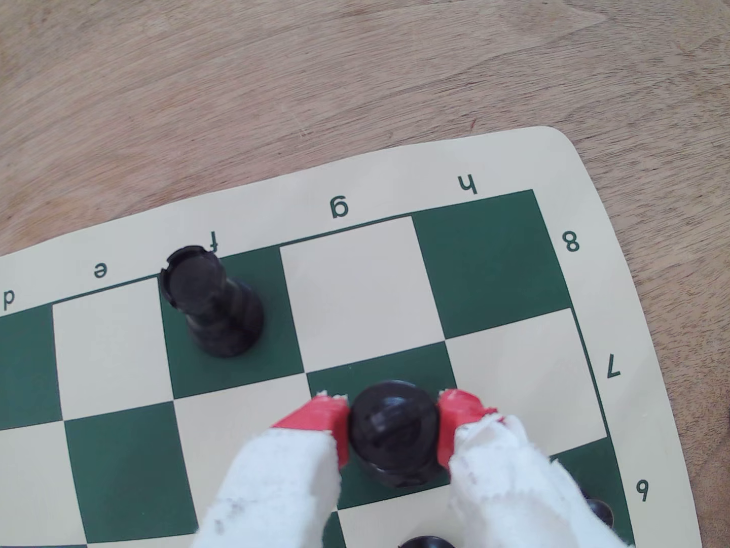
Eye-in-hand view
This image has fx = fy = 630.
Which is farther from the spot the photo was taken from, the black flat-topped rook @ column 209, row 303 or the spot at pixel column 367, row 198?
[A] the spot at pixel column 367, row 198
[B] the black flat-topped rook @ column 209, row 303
[A] the spot at pixel column 367, row 198
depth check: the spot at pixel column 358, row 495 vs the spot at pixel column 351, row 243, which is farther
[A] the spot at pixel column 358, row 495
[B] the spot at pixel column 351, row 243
[B] the spot at pixel column 351, row 243
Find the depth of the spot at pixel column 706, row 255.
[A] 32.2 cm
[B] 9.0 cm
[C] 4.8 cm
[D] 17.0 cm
[D] 17.0 cm
